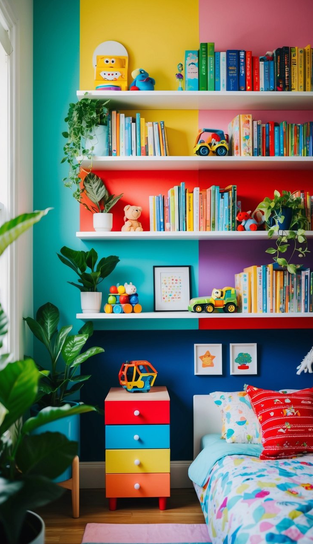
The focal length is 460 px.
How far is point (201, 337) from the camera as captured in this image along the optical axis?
3.00 m

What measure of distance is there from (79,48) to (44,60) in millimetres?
237

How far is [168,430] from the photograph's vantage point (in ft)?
8.56

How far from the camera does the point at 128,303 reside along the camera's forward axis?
2.82 m

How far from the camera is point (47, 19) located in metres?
2.97

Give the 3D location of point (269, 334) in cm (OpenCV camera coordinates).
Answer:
(74, 40, 301)

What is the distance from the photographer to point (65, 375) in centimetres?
264

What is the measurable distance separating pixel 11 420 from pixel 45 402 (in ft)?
4.77

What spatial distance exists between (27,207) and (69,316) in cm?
74

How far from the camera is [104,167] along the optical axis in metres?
2.90

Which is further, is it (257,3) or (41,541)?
(257,3)

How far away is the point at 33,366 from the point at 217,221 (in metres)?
1.79

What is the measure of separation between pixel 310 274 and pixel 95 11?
2154mm

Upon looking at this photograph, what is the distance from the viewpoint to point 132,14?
9.76 feet

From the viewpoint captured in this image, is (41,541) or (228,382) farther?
(228,382)

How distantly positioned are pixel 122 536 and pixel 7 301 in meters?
1.33

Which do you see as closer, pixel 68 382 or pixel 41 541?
pixel 41 541

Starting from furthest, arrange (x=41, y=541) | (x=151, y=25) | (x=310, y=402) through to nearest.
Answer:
(x=151, y=25) > (x=310, y=402) > (x=41, y=541)

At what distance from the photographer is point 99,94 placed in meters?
2.73

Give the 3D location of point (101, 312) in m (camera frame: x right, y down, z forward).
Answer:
(-0.34, 0.26, 2.90)

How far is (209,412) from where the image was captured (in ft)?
9.64

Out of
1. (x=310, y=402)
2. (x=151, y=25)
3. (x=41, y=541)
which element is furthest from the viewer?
(x=151, y=25)

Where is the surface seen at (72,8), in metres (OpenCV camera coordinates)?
(-0.54, -1.70, 2.97)
